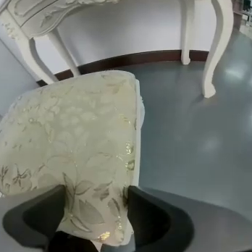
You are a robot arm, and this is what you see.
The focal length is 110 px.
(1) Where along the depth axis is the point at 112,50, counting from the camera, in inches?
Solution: 30.6in
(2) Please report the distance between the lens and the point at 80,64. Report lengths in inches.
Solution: 34.0in
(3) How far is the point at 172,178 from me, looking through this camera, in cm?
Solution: 47.8cm
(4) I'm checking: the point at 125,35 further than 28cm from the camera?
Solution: yes
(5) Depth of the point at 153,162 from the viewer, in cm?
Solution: 52.7cm
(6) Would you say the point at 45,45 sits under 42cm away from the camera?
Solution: no
